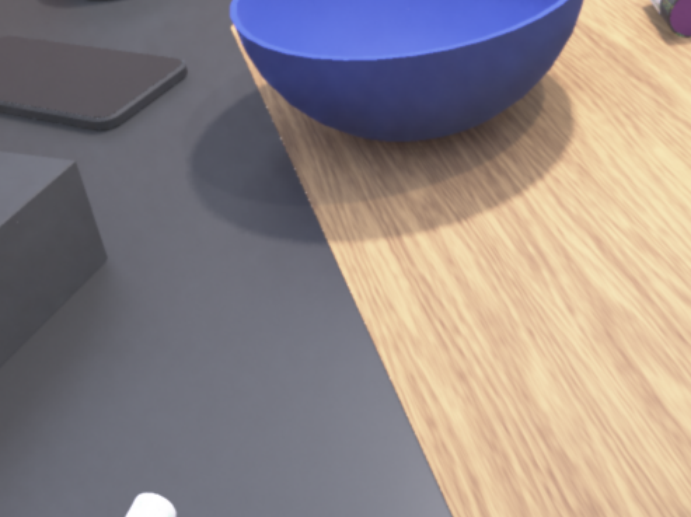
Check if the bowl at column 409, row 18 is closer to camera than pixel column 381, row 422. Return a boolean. False
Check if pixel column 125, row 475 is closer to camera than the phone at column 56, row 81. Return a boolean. True
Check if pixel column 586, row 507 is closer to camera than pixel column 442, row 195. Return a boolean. True
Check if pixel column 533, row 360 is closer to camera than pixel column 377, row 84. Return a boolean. True
